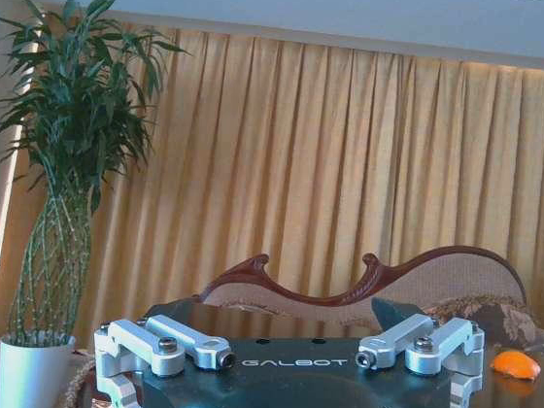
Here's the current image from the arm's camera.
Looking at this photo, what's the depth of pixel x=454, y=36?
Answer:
2244 mm.
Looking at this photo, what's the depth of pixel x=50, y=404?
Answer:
1786 mm.
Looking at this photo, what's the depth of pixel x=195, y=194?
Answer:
2581 mm.
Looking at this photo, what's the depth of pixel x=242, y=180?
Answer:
2584 mm.
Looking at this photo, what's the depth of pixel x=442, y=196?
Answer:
2581 mm.
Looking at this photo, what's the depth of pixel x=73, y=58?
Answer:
1897 mm.
